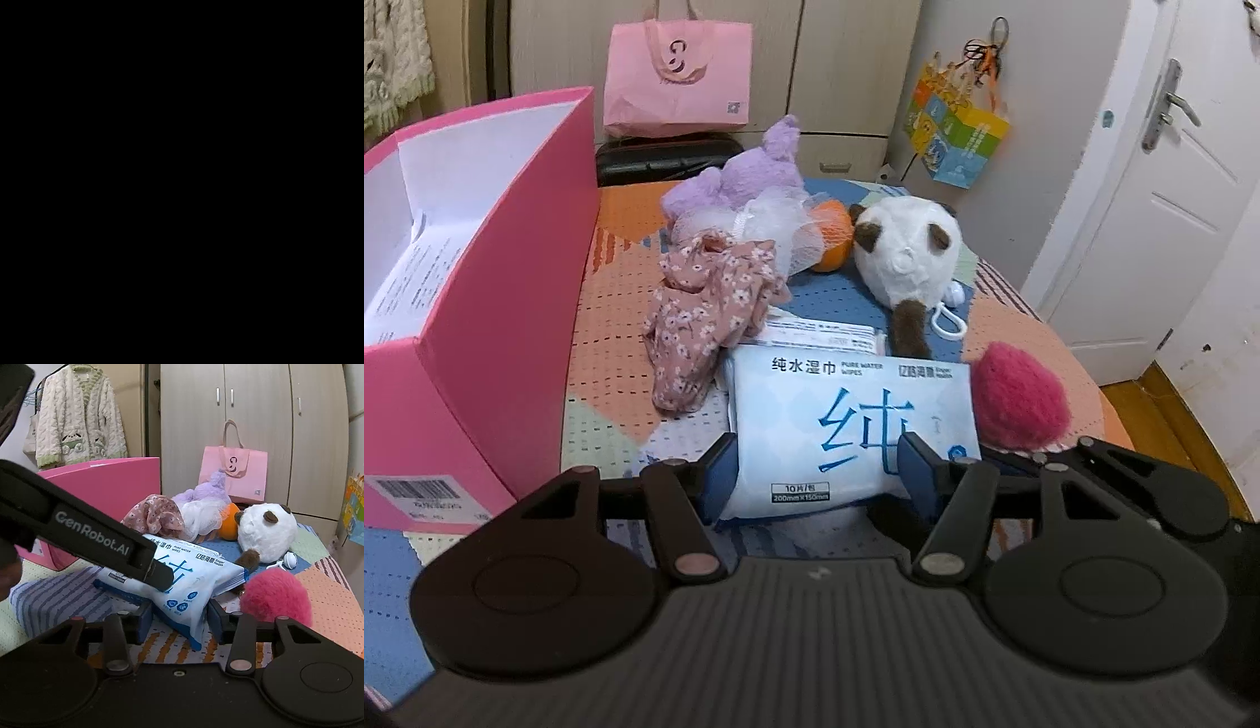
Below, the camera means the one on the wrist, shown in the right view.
From the camera's point of view, which is nearer: the floral cloth at pixel x=707, y=309 or the white panda plush at pixel x=908, y=258?
The floral cloth.

Compare the depth of the orange ball at pixel x=835, y=236 and the pink tote bag at pixel x=678, y=79. Which is farther?
The pink tote bag.

farther from camera: the colourful bag at pixel x=958, y=135 or the purple plush at pixel x=752, y=180?
The colourful bag.

